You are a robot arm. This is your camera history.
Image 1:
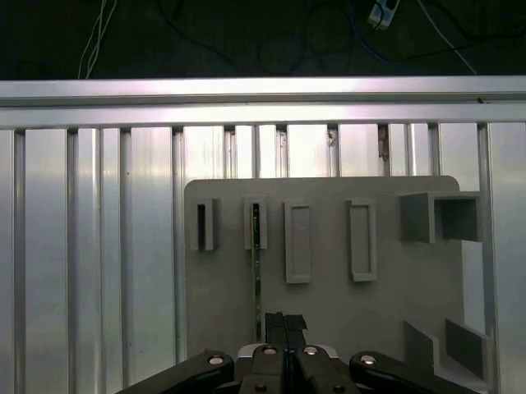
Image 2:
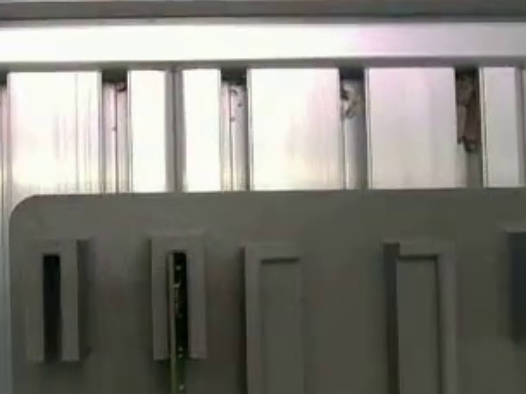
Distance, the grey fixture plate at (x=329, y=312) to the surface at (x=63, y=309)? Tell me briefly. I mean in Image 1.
Best guess: 19.8 centimetres.
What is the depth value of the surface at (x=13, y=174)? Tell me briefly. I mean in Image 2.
21.6 centimetres from the camera.
